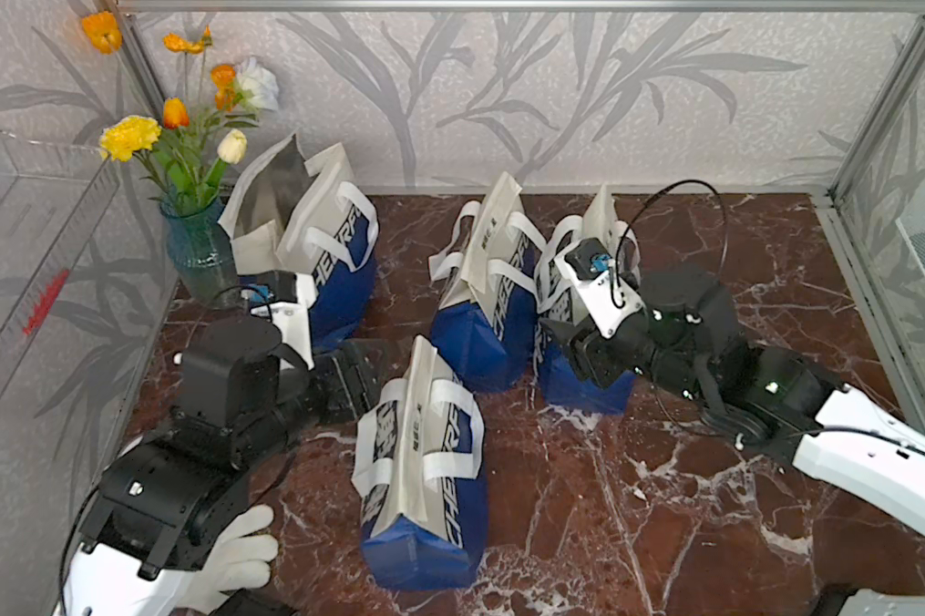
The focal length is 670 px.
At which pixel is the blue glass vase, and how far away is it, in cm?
(200, 247), 98.9 cm
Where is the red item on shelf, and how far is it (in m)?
(43, 305), 0.684 m
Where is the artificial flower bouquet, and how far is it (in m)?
(185, 153), 0.932 m
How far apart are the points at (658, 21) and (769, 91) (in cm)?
24.5
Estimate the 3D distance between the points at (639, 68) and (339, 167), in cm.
51.2
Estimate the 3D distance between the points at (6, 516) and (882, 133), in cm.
137.5
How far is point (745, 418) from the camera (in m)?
0.519
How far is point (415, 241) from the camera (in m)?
1.162
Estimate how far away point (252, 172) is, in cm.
85.8
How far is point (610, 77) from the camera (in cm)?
109.7
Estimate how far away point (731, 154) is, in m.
1.226
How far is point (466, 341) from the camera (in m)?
0.901
